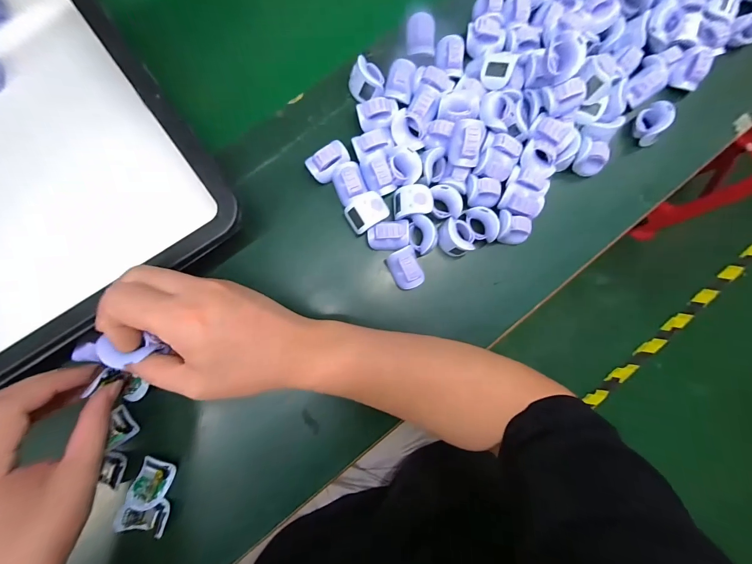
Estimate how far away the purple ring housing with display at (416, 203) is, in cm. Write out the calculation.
Opposite edges: (393, 201), (433, 201)
True size ~ 4.1 cm
Apparent size = 433 - 393 = 40 px
Focal length ~ 330 px
Distance from the camera = focal length * true size / apparent size = 330 * 4.1 / 40 = 33.8 cm
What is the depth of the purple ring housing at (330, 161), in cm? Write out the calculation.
Opposite edges: (311, 175), (346, 148)
True size ~ 4.4 cm
Apparent size = sqrt((346 - 311)**2 + (175 - 148)**2) = 44 px
Distance from the camera = focal length * true size / apparent size = 330 * 4.4 / 44 = 33.0 cm
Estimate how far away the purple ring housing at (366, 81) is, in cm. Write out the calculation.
Opposite edges: (362, 54), (362, 102)
True size ~ 4.9 cm
Apparent size = 102 - 54 = 48 px
Distance from the camera = focal length * true size / apparent size = 330 * 4.9 / 48 = 33.7 cm
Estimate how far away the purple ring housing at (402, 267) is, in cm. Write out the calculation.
Opposite edges: (396, 250), (414, 288)
True size ~ 4.2 cm
Apparent size = sqrt((414 - 396)**2 + (288 - 250)**2) = 42 px
Distance from the camera = focal length * true size / apparent size = 330 * 4.2 / 42 = 33.0 cm
